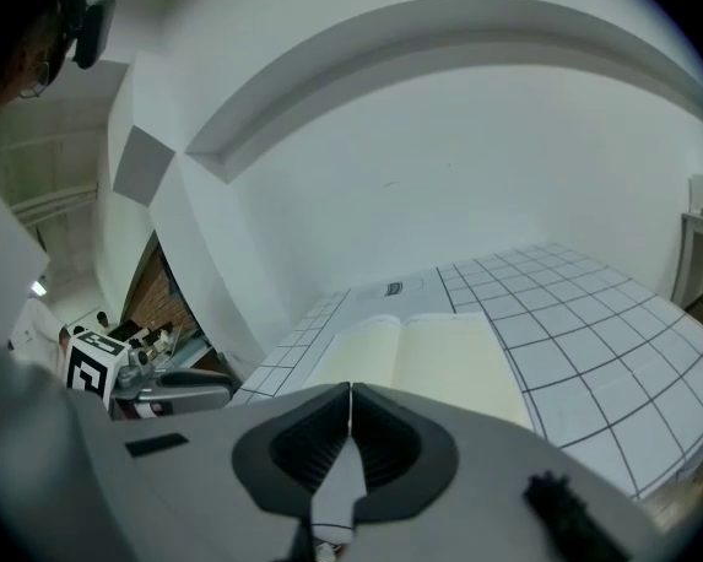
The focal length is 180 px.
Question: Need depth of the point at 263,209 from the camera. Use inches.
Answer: Somewhere near 25.0 in.

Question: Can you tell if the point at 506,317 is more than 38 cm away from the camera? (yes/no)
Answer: No

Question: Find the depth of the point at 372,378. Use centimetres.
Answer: It's 22.1 cm away.

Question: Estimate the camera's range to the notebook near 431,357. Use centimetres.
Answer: Its depth is about 21.6 cm.

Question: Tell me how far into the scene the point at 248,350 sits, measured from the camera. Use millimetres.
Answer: I'd estimate 659 mm.

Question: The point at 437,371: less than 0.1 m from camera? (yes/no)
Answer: No

